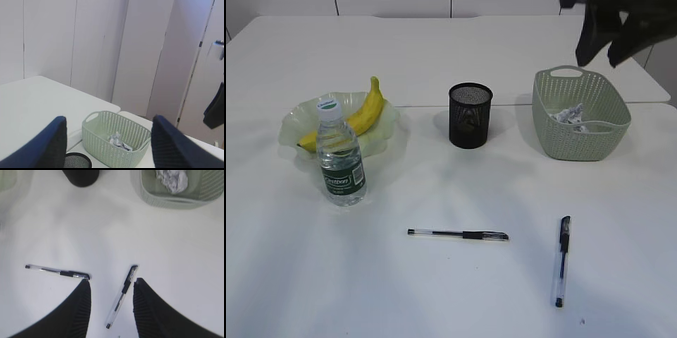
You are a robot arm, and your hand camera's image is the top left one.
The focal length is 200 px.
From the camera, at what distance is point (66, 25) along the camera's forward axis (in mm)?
1368

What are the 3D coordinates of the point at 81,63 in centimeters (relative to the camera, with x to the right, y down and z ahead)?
(-25.5, -17.2, 166.1)

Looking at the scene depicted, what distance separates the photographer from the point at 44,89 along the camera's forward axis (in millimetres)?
1121

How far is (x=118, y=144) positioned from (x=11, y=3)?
0.868 meters

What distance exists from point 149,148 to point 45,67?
884mm

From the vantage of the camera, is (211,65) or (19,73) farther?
(211,65)

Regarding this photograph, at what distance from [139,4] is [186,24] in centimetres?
47.3

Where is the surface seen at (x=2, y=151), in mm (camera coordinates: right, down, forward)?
(-360, 222, 661)

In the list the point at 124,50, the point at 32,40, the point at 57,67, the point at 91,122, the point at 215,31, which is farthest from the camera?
the point at 124,50

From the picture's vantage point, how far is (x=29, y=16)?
1.104m

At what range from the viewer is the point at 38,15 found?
3.783 ft

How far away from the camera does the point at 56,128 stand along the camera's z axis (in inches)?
3.91

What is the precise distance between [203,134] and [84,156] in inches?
66.03

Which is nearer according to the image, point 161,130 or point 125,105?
point 161,130

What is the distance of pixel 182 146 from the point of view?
86 mm

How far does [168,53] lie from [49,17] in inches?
47.32

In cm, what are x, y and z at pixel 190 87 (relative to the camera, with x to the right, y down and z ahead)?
(70.9, 3.4, 185.7)

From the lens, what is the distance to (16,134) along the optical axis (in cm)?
74.6

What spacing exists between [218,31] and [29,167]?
6.304ft

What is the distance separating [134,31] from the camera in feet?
6.609

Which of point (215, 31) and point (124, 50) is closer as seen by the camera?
point (215, 31)

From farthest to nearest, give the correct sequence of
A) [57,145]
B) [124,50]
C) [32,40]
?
[124,50] > [32,40] > [57,145]

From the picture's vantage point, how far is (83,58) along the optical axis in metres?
1.665
